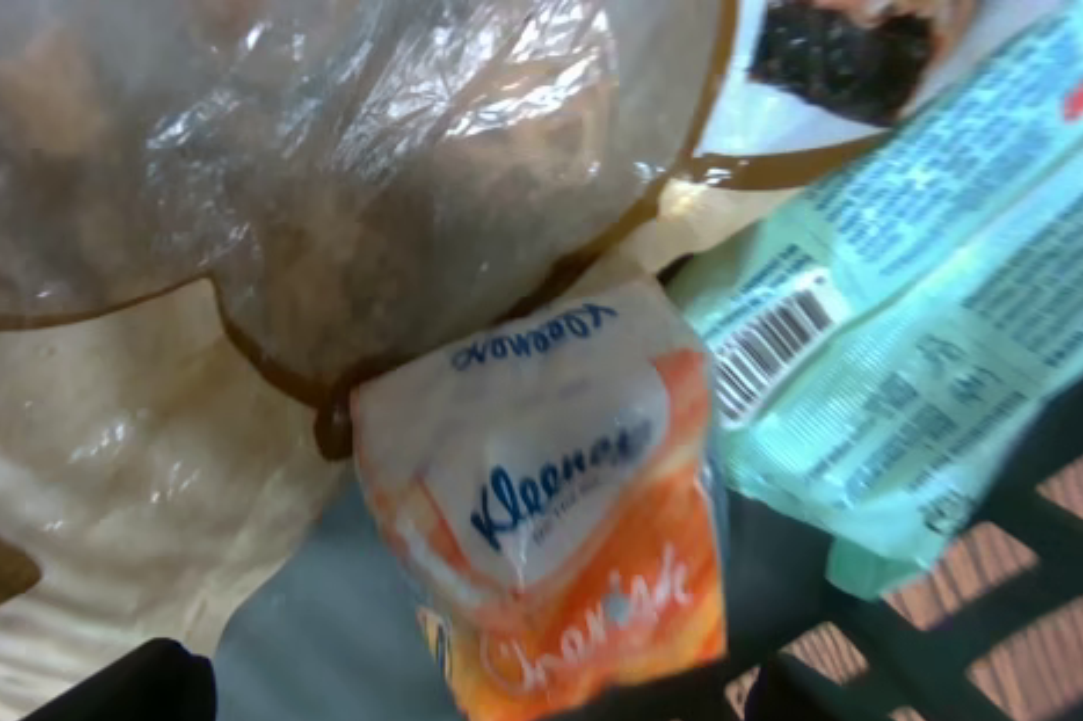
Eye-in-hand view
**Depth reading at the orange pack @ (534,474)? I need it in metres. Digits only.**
0.101

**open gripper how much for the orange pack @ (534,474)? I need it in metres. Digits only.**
0.046

